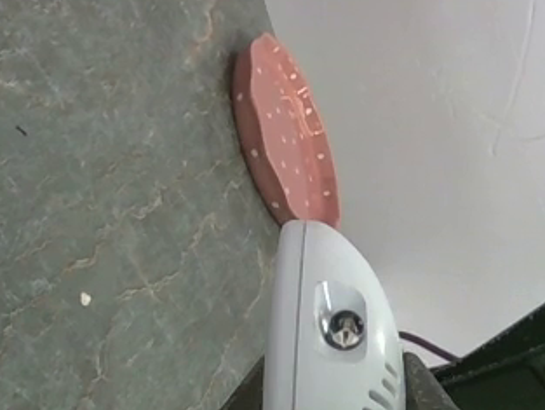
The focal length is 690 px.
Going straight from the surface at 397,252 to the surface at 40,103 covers 52.9 centimeters.
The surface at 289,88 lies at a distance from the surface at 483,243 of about 28.3 centimeters.
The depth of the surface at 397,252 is 79.5 centimeters.
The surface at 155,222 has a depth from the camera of 40.8 centimeters.
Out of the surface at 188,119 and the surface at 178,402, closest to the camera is the surface at 178,402.
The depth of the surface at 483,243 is 76.5 centimeters.
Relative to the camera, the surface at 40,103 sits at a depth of 34.4 centimeters.
